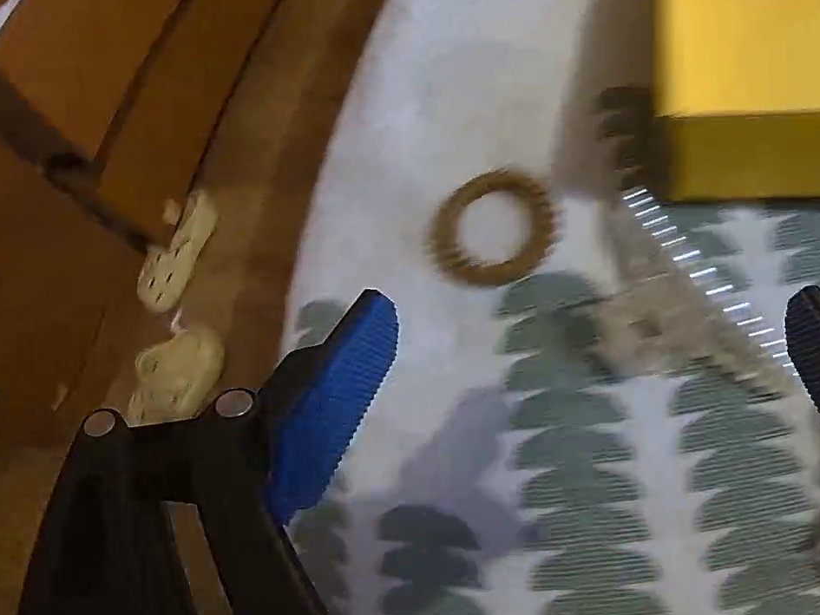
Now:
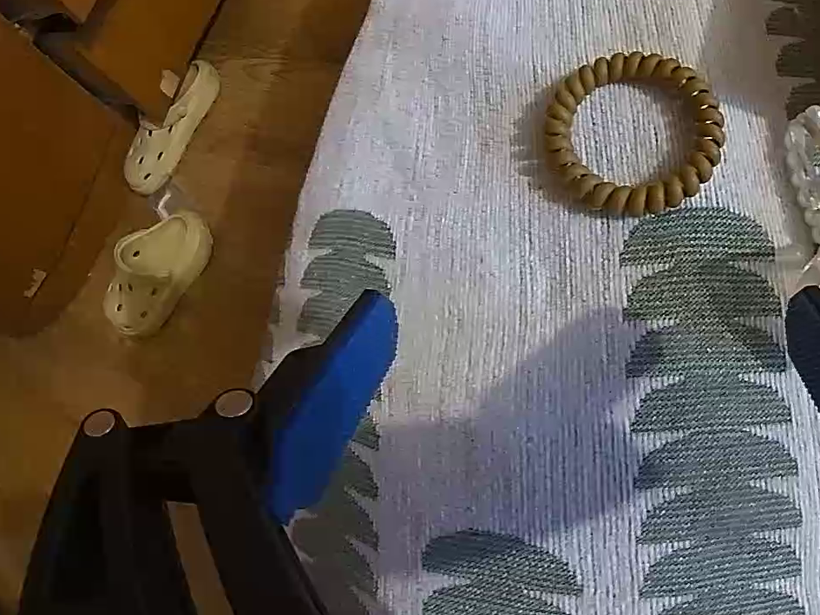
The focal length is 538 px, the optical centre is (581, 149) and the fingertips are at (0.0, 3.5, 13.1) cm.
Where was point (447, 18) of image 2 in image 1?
[376, 157]
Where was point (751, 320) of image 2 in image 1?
[588, 348]
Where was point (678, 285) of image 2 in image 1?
[535, 328]
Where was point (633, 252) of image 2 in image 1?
[504, 309]
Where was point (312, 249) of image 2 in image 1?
[298, 330]
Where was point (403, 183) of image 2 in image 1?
[356, 277]
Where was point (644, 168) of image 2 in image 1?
[509, 250]
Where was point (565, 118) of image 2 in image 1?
[457, 221]
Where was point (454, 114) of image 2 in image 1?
[385, 226]
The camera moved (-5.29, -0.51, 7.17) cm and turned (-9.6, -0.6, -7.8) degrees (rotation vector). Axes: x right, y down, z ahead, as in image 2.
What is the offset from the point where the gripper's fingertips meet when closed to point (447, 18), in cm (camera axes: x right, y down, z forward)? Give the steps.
Same point in image 1: (376, 157)
Lens distortion: too large to triangulate
Estimated depth ≈ 21.4 cm
Right of the camera ≈ -5.6 cm
Down from the camera ≈ -5.4 cm
From the fingertips = (right, down, depth) - fingertips = (-5.6, -5.4, 21.4) - (0.0, 3.5, 13.1) = (-5.6, -8.9, 8.3) cm
Between the fingers? no
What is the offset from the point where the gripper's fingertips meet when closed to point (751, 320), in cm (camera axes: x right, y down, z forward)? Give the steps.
Same point in image 1: (588, 348)
Lens distortion: too large to triangulate
Estimated depth ≈ 14.5 cm
Right of the camera ≈ 4.9 cm
Down from the camera ≈ 5.0 cm
From the fingertips = (right, down, depth) - fingertips = (4.9, 5.0, 14.5) - (0.0, 3.5, 13.1) = (4.9, 1.5, 1.4) cm
Between the fingers? maybe
